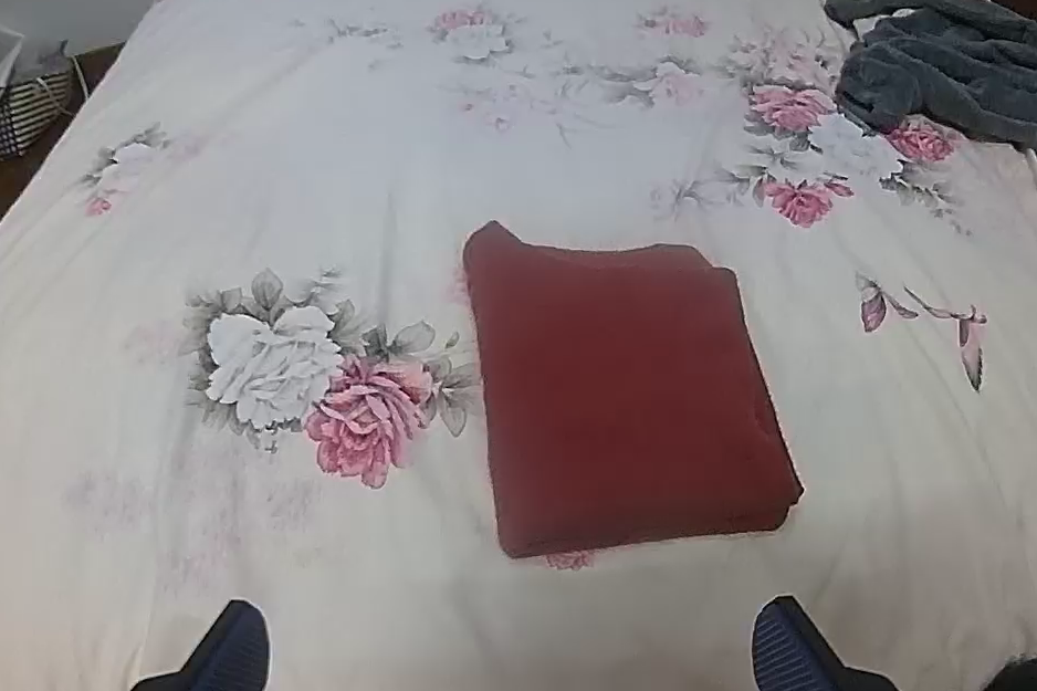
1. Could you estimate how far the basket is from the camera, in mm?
Around 1648 millimetres
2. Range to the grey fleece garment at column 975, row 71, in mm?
Around 805 millimetres
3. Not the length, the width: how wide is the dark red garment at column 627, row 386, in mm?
Around 236 millimetres
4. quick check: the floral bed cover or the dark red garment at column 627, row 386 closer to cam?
The dark red garment
